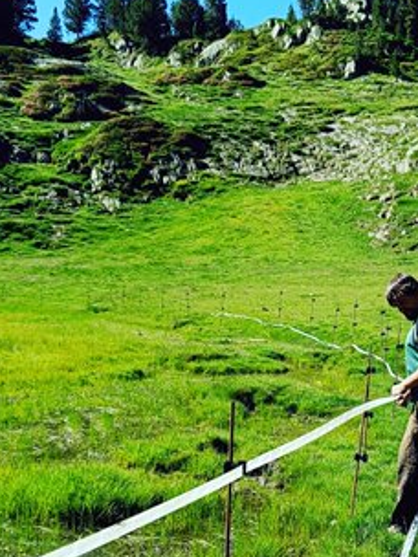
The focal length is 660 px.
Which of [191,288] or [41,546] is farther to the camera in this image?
[191,288]

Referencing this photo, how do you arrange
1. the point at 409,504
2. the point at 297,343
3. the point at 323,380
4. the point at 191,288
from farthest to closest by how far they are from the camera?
1. the point at 191,288
2. the point at 297,343
3. the point at 323,380
4. the point at 409,504

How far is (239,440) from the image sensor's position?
13.3m

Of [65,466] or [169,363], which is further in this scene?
[169,363]

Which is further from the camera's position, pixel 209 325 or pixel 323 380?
pixel 209 325

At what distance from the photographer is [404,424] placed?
1469cm

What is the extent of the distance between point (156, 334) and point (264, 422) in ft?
45.4

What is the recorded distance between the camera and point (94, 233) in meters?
78.6

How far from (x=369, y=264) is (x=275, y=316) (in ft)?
80.7

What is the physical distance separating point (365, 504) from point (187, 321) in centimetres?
2346

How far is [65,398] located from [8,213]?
70.3 m

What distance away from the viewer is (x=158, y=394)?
17075 mm

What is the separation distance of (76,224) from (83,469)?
7218 centimetres

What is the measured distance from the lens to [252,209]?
81.8 m

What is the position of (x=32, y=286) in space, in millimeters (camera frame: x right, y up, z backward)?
(-13239, -949, -53622)

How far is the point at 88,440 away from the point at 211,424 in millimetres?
2935

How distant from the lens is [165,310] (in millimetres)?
38366

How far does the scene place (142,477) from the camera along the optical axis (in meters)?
10.7

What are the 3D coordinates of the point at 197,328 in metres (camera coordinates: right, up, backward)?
(-0.49, -2.34, -30.31)

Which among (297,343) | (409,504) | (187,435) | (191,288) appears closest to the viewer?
(409,504)

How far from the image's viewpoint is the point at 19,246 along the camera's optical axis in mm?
74212

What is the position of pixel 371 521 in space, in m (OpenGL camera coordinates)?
(2.22, -3.34, -8.60)

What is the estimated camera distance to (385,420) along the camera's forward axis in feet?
50.1
